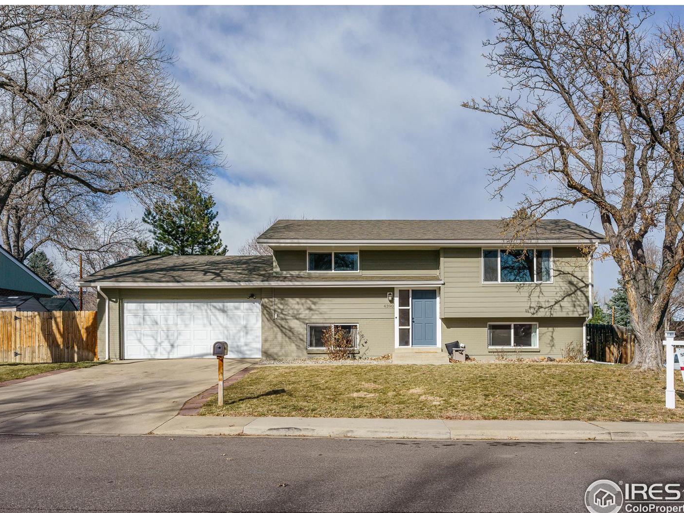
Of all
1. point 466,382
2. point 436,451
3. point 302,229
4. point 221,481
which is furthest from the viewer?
point 302,229

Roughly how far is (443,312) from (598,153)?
24.3 ft

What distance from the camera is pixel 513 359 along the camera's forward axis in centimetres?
1856

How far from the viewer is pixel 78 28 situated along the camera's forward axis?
17.1 meters

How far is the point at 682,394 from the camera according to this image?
1189cm

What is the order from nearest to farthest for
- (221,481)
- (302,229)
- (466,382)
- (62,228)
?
(221,481)
(466,382)
(302,229)
(62,228)

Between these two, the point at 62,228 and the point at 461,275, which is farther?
the point at 62,228

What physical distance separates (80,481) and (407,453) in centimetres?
425

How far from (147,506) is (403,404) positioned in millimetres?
6553

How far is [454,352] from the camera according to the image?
59.8ft

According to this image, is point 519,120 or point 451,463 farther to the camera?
point 519,120

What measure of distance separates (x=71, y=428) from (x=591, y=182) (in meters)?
16.2

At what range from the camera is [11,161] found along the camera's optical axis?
16.8 metres

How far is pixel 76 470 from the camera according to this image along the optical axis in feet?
20.7

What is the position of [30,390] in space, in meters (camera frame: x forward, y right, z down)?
(12.64, -7.77, 3.37)

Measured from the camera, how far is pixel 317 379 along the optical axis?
13.7 meters

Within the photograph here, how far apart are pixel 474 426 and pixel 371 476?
137 inches

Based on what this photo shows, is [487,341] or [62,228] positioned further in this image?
[62,228]

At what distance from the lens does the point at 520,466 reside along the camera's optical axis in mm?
6580

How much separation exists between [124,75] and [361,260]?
33.9 feet

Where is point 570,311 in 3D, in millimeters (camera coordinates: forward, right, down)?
(18603, 8400, 2038)

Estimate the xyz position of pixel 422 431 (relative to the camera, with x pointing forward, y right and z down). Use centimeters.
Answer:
(859, 138, 298)

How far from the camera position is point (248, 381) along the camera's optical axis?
13.4 meters
